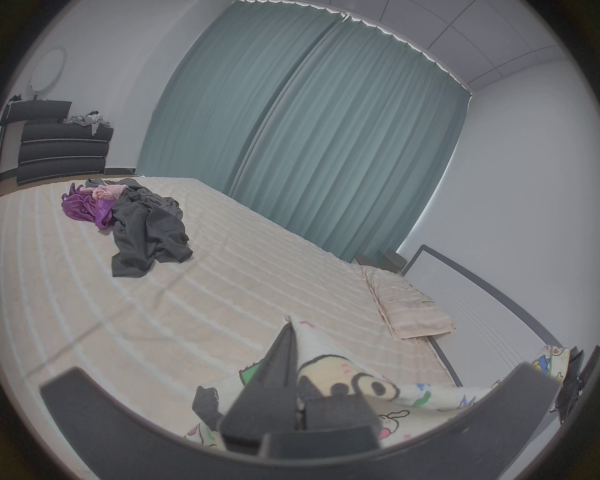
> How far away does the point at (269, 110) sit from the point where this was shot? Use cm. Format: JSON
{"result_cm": 121.0}
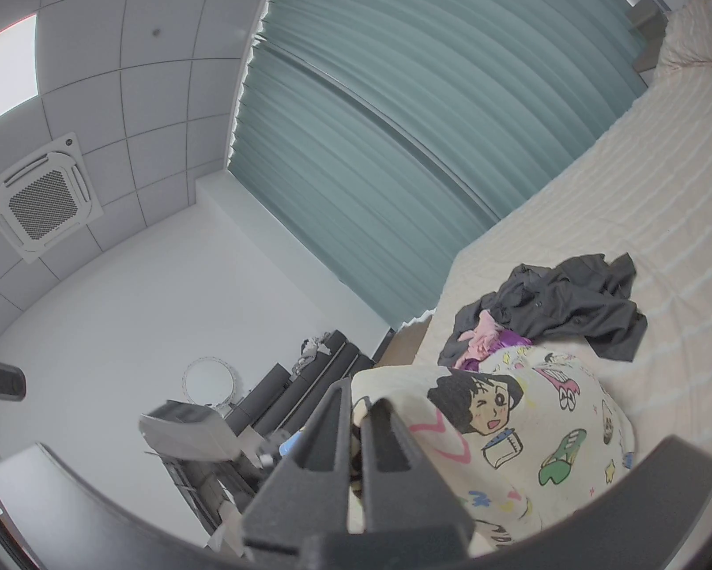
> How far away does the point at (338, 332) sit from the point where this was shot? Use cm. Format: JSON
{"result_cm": 230.3}
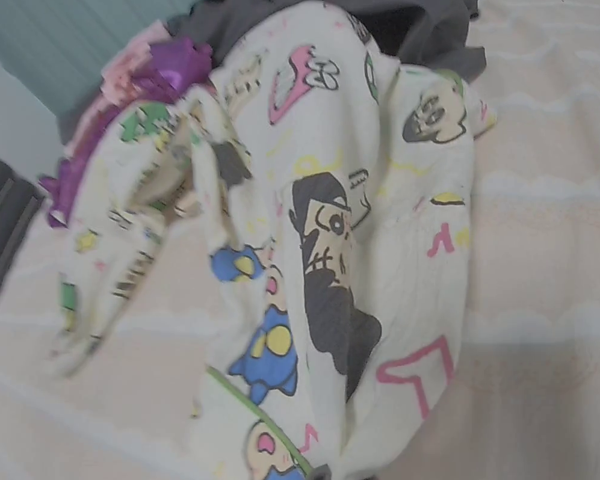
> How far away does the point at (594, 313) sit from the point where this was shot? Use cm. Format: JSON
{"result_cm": 9.0}
